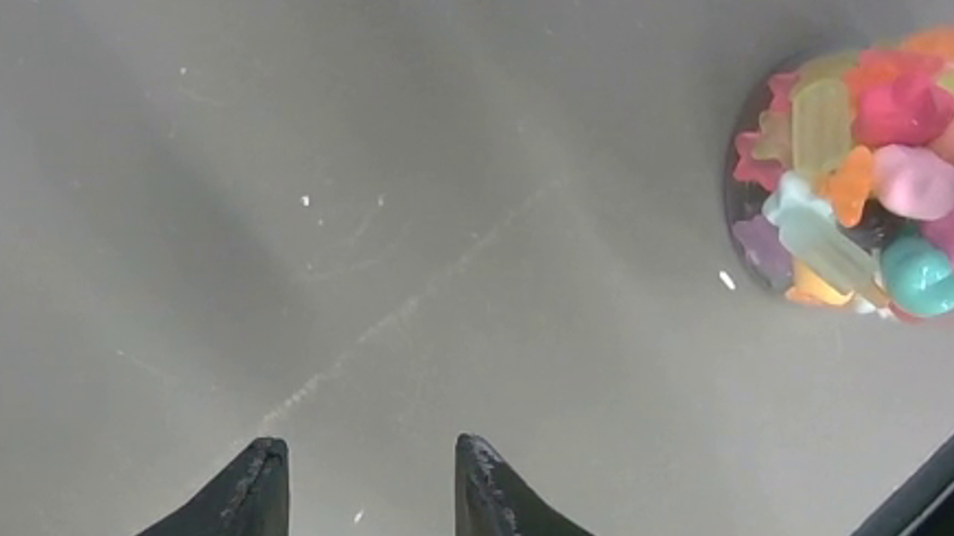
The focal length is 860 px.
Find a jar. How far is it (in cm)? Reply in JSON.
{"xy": [889, 162], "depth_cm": 22.1}
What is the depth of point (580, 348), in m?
0.266
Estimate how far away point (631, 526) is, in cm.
28.5
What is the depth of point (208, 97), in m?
0.218
